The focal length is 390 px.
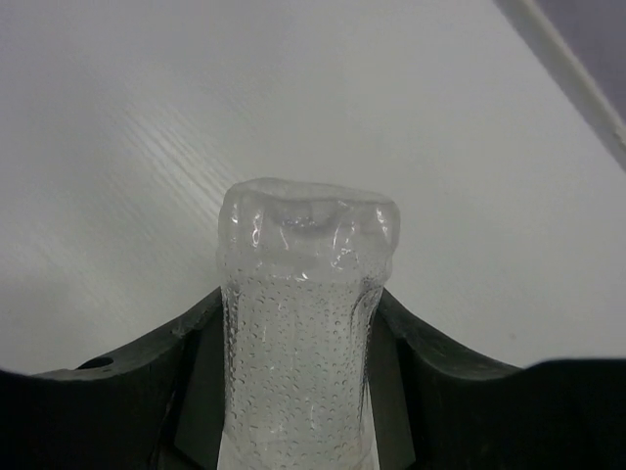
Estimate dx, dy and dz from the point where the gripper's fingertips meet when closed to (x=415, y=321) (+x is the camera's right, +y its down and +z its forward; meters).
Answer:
(0.031, 0.002, -0.049)

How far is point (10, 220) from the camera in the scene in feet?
0.797

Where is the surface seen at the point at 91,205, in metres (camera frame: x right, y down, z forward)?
(-0.147, -0.022, 0.252)

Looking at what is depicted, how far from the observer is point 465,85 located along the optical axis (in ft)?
1.023

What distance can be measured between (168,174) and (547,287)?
312 millimetres

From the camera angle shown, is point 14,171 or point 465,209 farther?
point 465,209

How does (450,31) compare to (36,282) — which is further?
(450,31)

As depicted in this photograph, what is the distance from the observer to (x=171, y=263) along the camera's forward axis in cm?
26.1

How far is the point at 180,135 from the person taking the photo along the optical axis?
0.265 meters

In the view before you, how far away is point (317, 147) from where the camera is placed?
28.5cm

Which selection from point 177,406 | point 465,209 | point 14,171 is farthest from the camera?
point 465,209

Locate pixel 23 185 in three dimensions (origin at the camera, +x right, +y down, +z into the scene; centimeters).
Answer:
(-18.7, -3.3, 24.5)

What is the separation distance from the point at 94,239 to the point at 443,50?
0.297m

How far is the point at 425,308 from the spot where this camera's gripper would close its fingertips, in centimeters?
17.7

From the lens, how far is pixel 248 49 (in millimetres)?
277

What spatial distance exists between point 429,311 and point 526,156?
6.11 inches

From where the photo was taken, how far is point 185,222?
264 millimetres

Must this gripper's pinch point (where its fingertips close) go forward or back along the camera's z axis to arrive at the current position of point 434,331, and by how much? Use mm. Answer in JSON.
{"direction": "back", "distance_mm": 56}

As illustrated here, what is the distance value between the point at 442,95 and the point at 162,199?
228 mm

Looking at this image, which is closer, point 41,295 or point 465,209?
point 41,295

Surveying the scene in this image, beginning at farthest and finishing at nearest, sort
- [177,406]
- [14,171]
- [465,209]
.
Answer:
1. [465,209]
2. [14,171]
3. [177,406]

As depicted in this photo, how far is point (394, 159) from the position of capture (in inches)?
11.68

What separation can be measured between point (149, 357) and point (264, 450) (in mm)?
91

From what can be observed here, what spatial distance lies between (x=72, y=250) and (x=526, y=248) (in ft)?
1.116

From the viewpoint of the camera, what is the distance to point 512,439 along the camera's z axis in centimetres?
4.1

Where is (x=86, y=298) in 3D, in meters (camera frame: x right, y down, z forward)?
(-0.149, 0.039, 0.250)

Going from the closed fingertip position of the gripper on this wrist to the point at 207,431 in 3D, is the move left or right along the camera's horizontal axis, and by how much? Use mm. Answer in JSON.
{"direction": "left", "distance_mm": 22}
